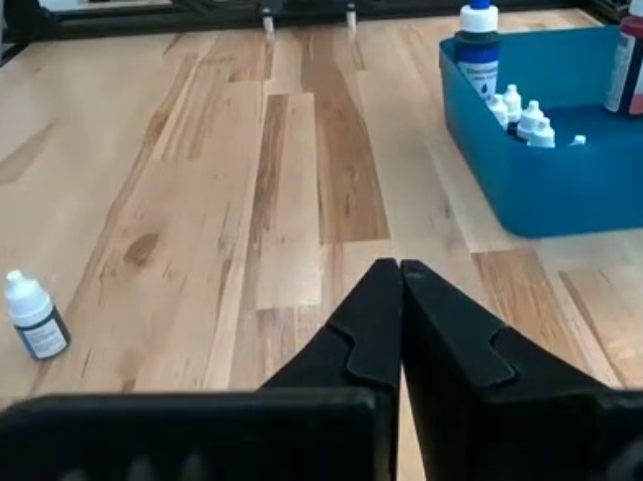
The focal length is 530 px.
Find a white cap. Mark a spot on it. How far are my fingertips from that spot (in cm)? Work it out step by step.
Where the fingertips would meet: at (402, 280), depth: about 10.9 cm
White cap: at (30, 307), depth: about 24.4 cm
Ahead = object depth - fingertip depth = 24.4 - 10.9 = 13.5 cm
Right of the fingertips: about -16.0 cm
Down from the fingertips: about 3.6 cm
Total distance = sqrt(ahead^2 + right^2 + down^2) = sqrt(13.5^2 + (-16.0)^2 + 3.6^2) = 21.2 cm
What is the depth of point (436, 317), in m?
0.08
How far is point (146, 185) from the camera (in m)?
0.39
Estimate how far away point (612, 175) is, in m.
0.29
